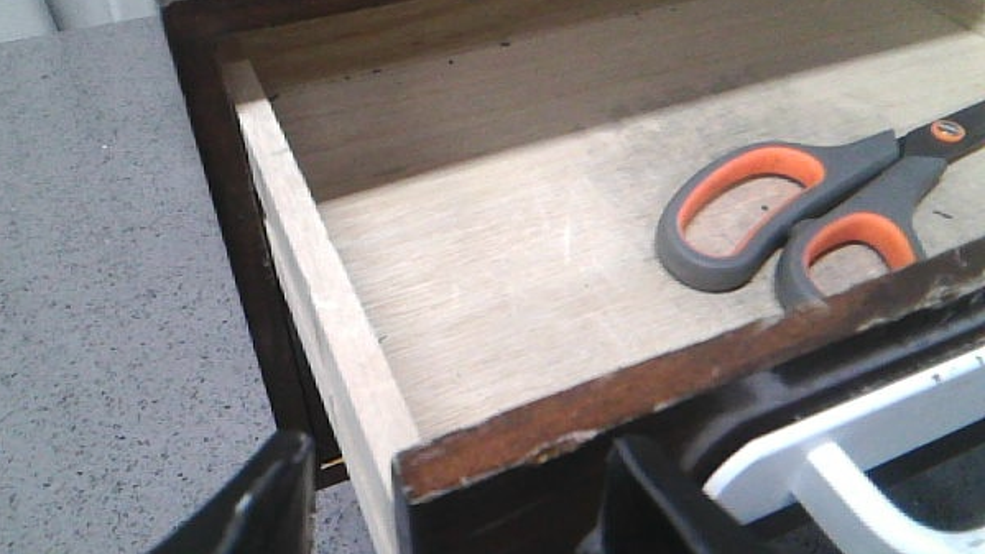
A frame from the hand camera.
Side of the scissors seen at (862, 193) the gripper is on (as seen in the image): left
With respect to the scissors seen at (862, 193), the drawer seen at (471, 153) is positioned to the left in the frame.
